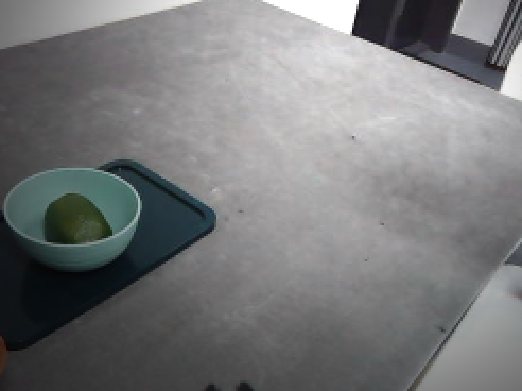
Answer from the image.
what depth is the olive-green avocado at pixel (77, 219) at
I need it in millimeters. ~494 millimeters
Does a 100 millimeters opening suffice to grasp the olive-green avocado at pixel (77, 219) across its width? Yes
